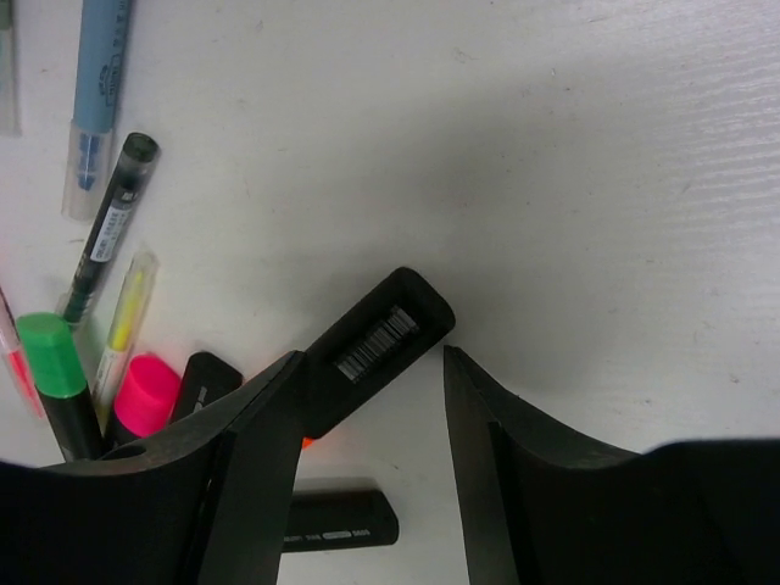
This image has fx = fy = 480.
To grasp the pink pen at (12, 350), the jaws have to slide left.
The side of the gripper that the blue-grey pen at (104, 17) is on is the left.
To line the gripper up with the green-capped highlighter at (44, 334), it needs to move 139 millimetres left.
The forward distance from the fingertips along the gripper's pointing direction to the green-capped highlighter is 34 millimetres.
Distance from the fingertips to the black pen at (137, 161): 103 millimetres.
